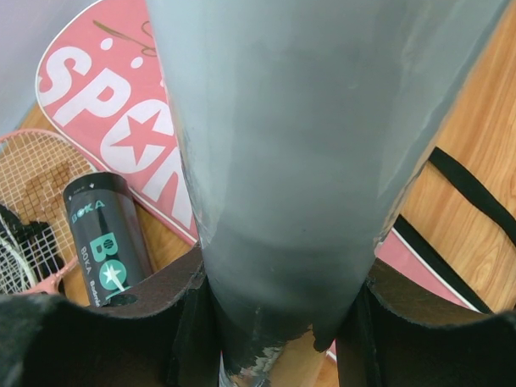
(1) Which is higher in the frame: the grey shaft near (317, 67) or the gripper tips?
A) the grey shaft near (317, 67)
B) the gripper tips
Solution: A
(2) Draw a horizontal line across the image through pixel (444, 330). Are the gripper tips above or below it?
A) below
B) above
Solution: B
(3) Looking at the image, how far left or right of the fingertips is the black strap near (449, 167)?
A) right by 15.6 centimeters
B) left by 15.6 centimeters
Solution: A
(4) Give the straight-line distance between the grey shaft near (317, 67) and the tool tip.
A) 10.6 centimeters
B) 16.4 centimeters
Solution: A
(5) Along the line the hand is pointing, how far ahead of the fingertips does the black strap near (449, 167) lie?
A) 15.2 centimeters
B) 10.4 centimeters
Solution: A
